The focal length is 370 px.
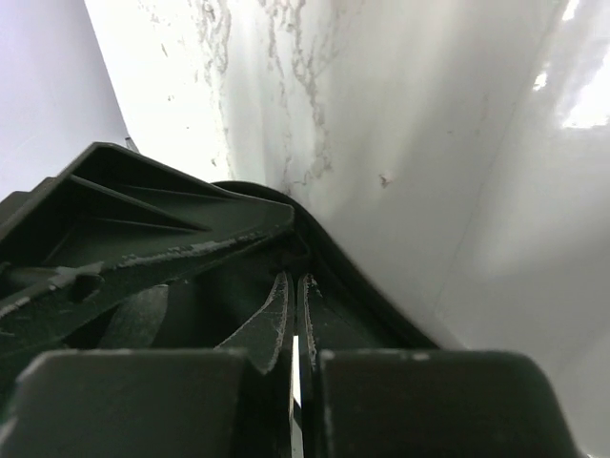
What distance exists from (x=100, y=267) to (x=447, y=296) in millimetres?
95

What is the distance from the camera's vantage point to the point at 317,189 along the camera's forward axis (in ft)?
0.454

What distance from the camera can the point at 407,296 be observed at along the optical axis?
115 mm

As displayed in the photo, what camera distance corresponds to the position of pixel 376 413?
31 millimetres

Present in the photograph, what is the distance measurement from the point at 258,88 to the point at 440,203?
0.094 m

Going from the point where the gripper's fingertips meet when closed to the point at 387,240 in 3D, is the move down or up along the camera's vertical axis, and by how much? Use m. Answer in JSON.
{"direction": "up", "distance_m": 0.017}

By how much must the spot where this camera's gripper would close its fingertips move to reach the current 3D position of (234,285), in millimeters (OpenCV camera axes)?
(-26, 2, 6)

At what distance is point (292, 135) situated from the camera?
14.0 cm

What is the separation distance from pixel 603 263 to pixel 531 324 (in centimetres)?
2.2

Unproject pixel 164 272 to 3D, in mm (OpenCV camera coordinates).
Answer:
(-44, 13, 117)

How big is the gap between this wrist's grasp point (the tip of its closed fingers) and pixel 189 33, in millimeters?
144

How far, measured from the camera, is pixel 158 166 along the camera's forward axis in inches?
5.61

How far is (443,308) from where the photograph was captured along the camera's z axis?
0.337ft

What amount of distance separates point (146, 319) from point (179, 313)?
0.015 m

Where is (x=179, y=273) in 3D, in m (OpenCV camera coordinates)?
(-0.040, 0.014, 0.122)

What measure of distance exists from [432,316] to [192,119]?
0.675ft

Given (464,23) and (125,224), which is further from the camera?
(125,224)

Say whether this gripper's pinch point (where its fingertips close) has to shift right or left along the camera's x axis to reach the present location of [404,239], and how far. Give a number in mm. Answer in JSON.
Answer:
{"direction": "right", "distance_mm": 31}

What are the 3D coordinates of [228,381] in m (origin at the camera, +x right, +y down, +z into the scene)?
(-0.007, 0.014, 0.033)

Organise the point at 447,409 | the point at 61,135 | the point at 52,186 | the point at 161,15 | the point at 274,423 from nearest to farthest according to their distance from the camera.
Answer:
1. the point at 447,409
2. the point at 274,423
3. the point at 52,186
4. the point at 161,15
5. the point at 61,135

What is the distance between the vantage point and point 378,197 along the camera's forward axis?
109 millimetres

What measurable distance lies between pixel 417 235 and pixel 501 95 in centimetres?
4.3

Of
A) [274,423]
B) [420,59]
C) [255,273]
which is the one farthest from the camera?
[255,273]

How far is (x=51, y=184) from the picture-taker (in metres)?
0.117

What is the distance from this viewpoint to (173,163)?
35.8 centimetres

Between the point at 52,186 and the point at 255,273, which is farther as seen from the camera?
the point at 255,273

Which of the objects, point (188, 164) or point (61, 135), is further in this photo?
point (61, 135)
